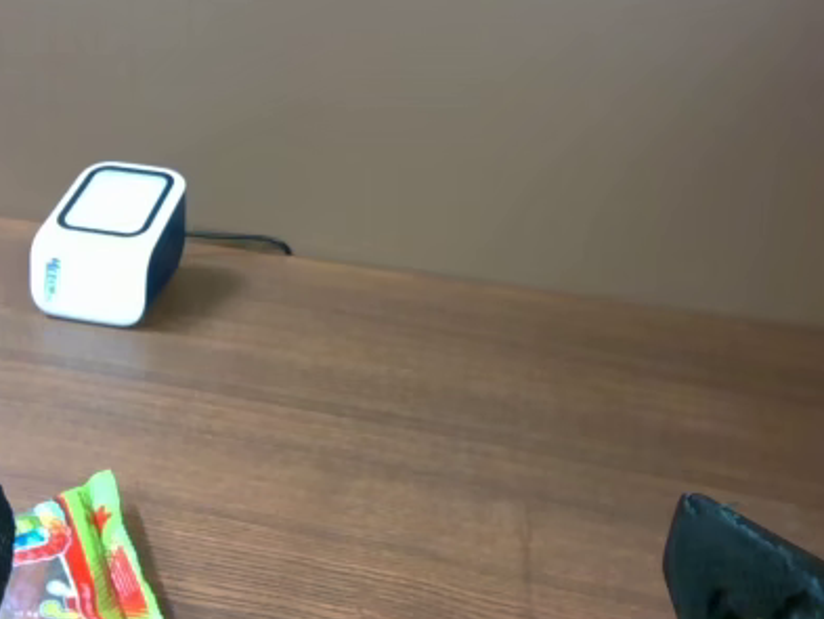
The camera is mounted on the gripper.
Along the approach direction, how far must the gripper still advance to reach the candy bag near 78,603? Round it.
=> 11 cm
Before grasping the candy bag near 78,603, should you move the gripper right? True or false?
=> false
